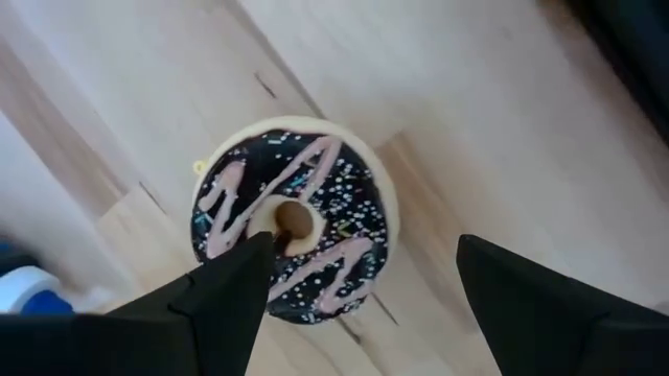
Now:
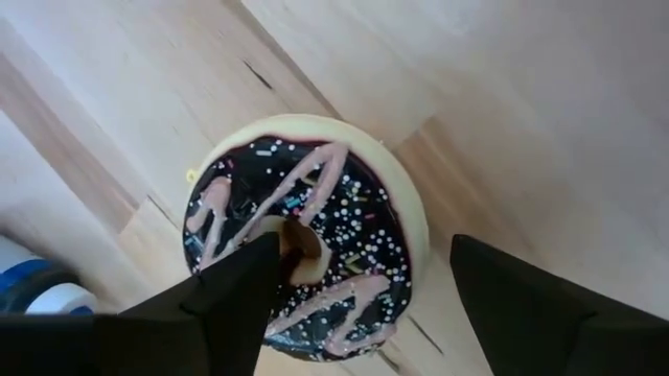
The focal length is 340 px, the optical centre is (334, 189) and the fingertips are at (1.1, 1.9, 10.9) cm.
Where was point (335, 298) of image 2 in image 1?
[327, 260]
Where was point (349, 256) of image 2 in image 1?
[341, 224]
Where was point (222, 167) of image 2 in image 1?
[237, 153]
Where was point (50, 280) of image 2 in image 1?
[9, 263]
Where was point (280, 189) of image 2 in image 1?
[287, 171]
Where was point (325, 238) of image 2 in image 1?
[321, 210]
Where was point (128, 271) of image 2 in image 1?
[101, 254]
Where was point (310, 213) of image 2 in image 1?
[311, 190]
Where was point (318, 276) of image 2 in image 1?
[312, 245]
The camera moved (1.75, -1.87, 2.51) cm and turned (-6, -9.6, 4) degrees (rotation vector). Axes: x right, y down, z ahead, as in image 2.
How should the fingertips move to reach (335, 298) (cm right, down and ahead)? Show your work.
In image 1: (327, 260)
Lens distortion: small
With the camera's turn undone = (327, 260) rotated by (6, 9.6, -4) degrees = (388, 222)
Shift in y = 222 − 298 = -76 px
Pixels from centre = 222 − 189 = 33 px
Depth = (focal length × move down − pixels from centre × move ahead) ÷ shift = (340 × (-1.87) − 33 × 2.51) ÷ (-76) = (-635.8 − 82.83) ÷ (-76) = -718.63 ÷ (-76) = 9.5 cm
Right of the camera = (x − centre x) × depth ÷ focal length = (335 − 334) × 9.5 ÷ 340 = 0.0 cm
Down from the camera = (y − centre y) × depth ÷ focal length = (298 − 189) × 9.5 ÷ 340 = 3.0 cm
From the fingertips = (right, down, depth) − fingertips = (0.0, 3.0, 9.5) − (1.1, 1.9, 10.9) = (-1.1, 1.1, -1.4) cm
Between the fingers? yes
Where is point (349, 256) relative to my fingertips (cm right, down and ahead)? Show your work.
In image 1: (341, 224)
Lens distortion: small
With the camera's turn undone = (341, 224) rotated by (6, 9.6, -4) degrees = (400, 186)
Shift in y = 186 − 256 = -70 px
Pixels from centre = 186 − 189 = -3 px
Depth = (focal length × move down − pixels from centre × move ahead) ÷ shift = (340 × (-1.87) − (-3) × 2.51) ÷ (-70) = (-635.8 − (-7.53)) ÷ (-70) = -628.27 ÷ (-70) = 9.0 cm
Right of the camera = (x − centre x) × depth ÷ focal length = (349 − 334) × 9.0 ÷ 340 = 0.4 cm
Down from the camera = (y − centre y) × depth ÷ focal length = (256 − 189) × 9.0 ÷ 340 = 1.8 cm
From the fingertips = (right, down, depth) − fingertips = (0.4, 1.8, 9.0) − (1.1, 1.9, 10.9) = (-0.7, -0.1, -1.9) cm
Between the fingers? yes
